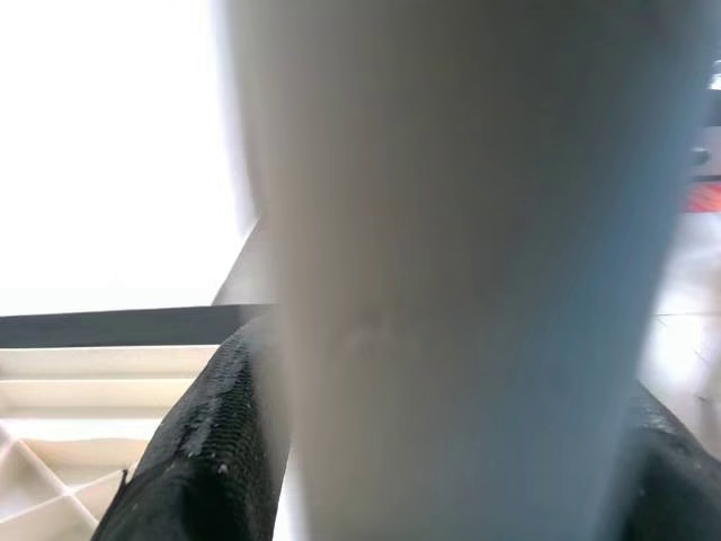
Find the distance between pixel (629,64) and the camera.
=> Its depth is about 58 millimetres.
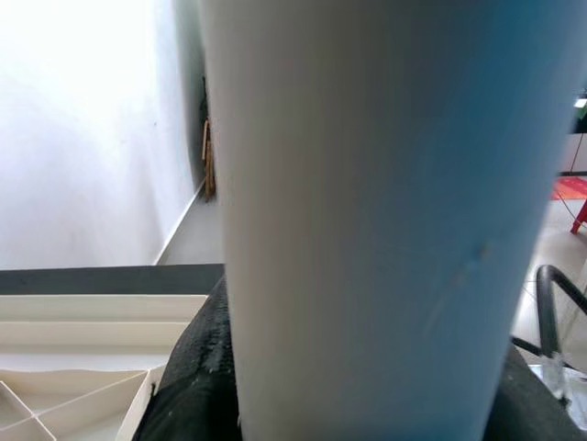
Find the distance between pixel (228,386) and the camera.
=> Its depth is about 64 millimetres.
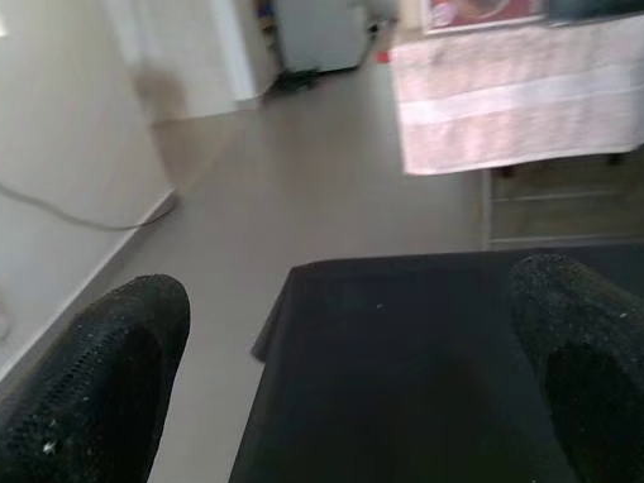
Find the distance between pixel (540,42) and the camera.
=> Its depth is about 726 millimetres.
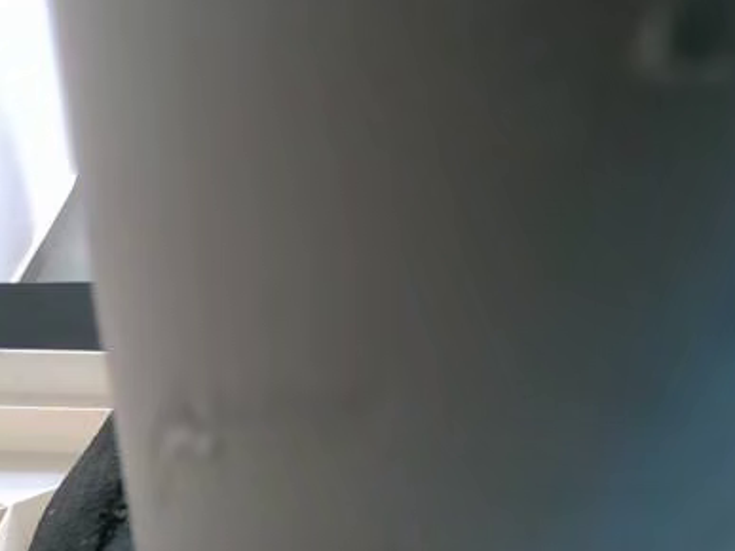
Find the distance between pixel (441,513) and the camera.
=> Its depth is about 60 millimetres.
